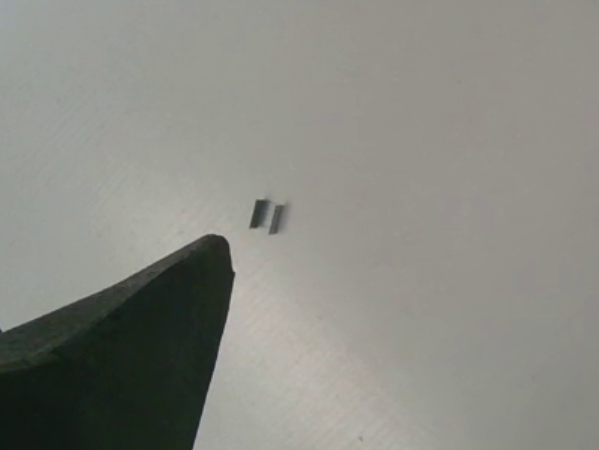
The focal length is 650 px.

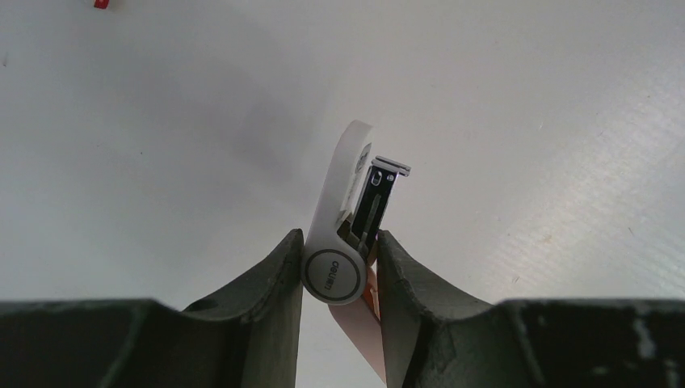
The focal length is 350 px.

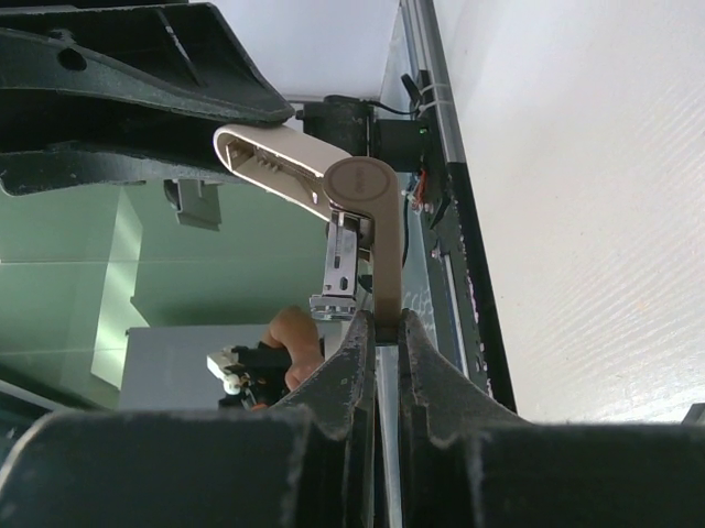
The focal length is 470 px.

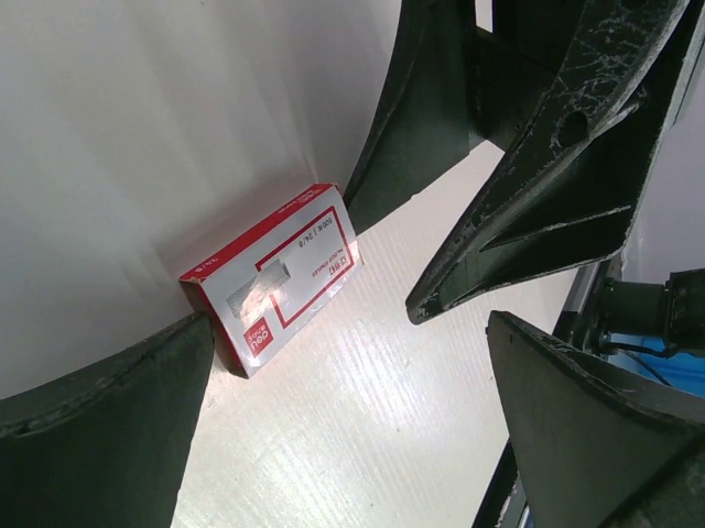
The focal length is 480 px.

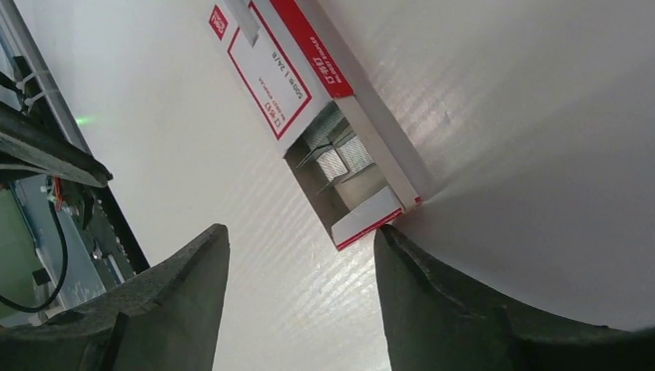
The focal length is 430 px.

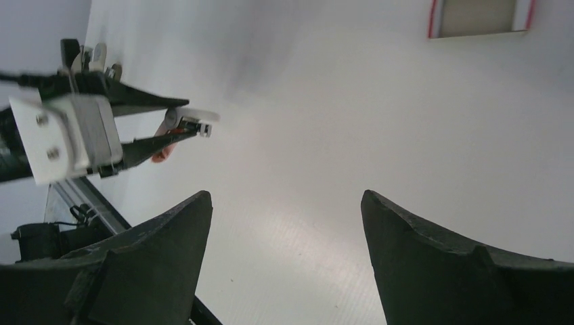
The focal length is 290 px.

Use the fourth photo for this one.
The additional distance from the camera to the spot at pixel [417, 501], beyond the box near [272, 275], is 11 centimeters.
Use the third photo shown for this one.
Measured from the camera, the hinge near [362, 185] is 16 centimeters away.
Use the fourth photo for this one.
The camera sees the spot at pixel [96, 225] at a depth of 13 centimeters.
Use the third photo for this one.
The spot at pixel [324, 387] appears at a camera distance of 9 centimeters.
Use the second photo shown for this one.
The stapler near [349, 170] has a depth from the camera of 12 centimeters.
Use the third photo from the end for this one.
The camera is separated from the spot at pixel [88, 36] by 12 centimeters.
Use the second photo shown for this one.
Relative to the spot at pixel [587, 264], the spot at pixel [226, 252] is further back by 5 centimeters.
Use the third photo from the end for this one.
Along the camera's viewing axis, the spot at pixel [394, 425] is 24 centimeters out.
